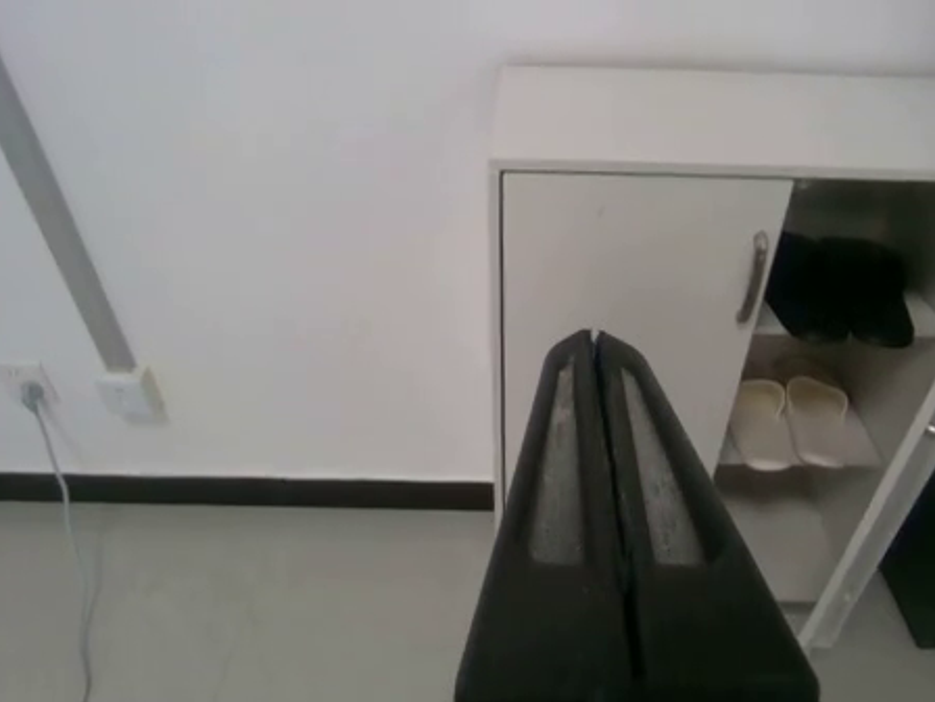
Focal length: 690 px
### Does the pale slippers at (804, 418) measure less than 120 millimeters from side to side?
Yes

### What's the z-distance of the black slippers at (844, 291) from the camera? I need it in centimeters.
82.4 centimeters

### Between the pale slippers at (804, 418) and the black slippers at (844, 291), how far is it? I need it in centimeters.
22.2 centimeters

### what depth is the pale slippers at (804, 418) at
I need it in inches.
38.5 inches

